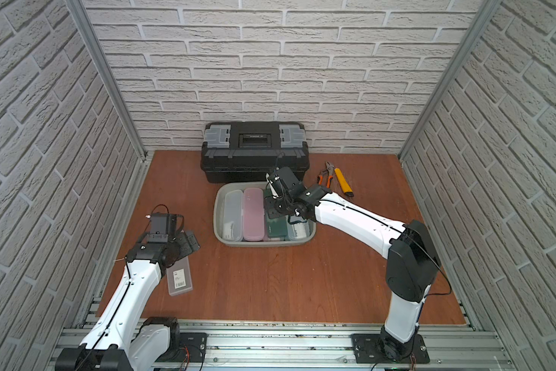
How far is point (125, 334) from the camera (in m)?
0.436
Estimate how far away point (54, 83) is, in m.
0.723
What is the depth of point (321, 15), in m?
0.826
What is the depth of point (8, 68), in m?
0.587
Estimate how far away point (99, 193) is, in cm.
94.2
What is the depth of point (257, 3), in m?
0.804
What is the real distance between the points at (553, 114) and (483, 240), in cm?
38.3
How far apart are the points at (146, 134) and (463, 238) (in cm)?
127.4
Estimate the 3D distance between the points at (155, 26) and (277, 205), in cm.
67.2
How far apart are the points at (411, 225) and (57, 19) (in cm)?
100.9
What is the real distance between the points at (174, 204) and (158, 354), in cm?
58.1
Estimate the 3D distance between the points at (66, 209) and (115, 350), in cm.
52.7
